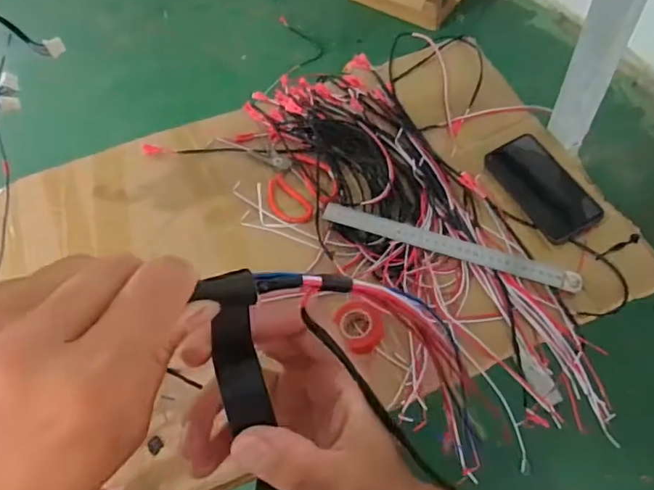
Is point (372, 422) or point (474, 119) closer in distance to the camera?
point (372, 422)

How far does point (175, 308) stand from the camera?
0.191 meters

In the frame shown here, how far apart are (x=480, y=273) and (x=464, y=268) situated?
2.1 cm

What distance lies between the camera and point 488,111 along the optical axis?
0.733 meters

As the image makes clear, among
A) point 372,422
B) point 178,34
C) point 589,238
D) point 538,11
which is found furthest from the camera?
point 178,34

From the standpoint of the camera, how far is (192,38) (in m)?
1.898

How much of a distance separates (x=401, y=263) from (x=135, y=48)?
171.9 cm

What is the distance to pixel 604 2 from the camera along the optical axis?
0.513 metres

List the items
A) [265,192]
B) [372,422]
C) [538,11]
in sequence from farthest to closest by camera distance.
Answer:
[538,11], [265,192], [372,422]

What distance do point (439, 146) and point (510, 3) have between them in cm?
121.7

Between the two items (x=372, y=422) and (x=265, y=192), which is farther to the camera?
(x=265, y=192)

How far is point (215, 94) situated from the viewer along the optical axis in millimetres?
1861

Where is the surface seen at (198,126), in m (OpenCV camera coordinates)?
(-0.192, -0.178, 0.797)

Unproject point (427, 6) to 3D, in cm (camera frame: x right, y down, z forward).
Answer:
(30.8, -73.1, 157.2)

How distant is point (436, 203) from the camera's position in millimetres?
690

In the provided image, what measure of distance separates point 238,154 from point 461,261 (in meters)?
0.347

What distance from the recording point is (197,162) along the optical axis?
749 mm

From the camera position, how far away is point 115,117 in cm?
200.6

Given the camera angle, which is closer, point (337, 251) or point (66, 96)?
point (337, 251)

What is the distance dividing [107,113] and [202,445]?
2.026m

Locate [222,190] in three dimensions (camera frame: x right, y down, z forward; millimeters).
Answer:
(-142, -74, 727)

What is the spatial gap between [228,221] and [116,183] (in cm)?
17.5

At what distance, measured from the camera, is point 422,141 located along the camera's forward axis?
0.743 meters
